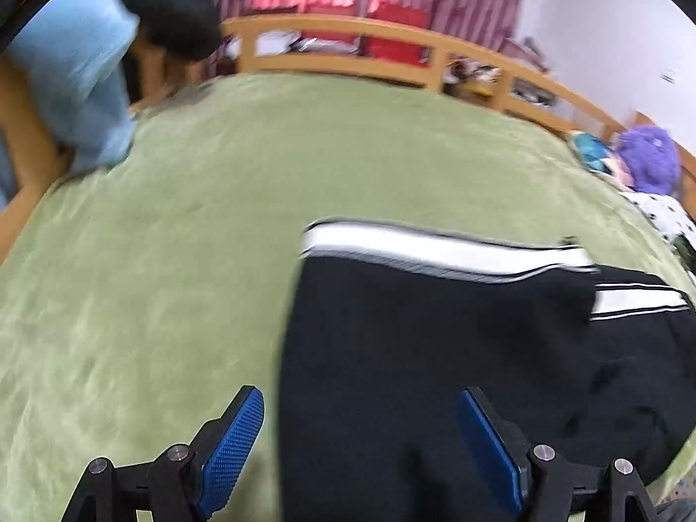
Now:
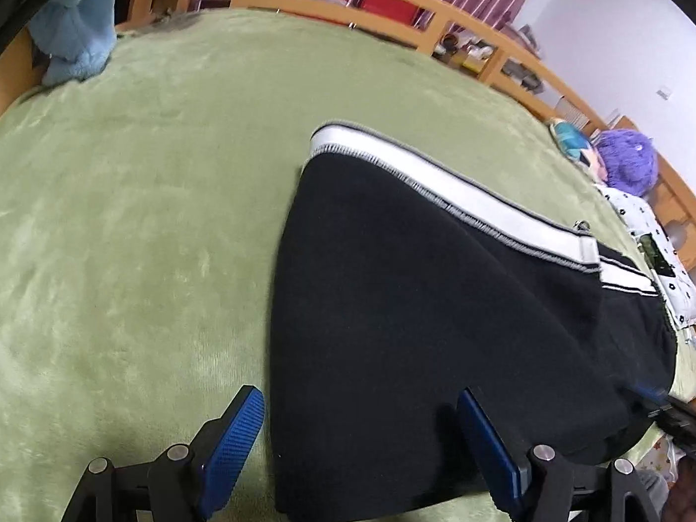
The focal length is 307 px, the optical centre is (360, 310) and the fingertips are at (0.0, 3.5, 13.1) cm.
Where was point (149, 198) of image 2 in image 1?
[183, 298]
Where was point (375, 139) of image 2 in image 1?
[359, 226]
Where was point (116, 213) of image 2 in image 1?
[156, 313]
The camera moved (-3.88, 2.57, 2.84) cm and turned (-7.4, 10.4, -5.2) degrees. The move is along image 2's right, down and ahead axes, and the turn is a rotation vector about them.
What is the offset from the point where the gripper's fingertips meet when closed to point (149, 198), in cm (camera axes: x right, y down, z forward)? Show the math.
Same point in image 1: (183, 298)
Lens distortion: too large to triangulate
Estimated depth ≈ 16.5 cm
Right of the camera ≈ -14.7 cm
Down from the camera ≈ -7.8 cm
Offset = (right, down, depth) - fingertips = (-14.7, -7.8, 16.5) - (0.0, 3.5, 13.1) = (-14.7, -11.3, 3.4) cm
Would the fingertips close on that exact spot? no
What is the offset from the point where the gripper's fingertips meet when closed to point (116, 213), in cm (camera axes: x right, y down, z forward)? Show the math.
Same point in image 1: (156, 313)
Lens distortion: too large to triangulate
Estimated depth ≈ 15.0 cm
Right of the camera ≈ -16.6 cm
Down from the camera ≈ -6.6 cm
Offset = (right, down, depth) - fingertips = (-16.6, -6.6, 15.0) - (0.0, 3.5, 13.1) = (-16.6, -10.1, 1.9) cm
Would the fingertips close on that exact spot? no
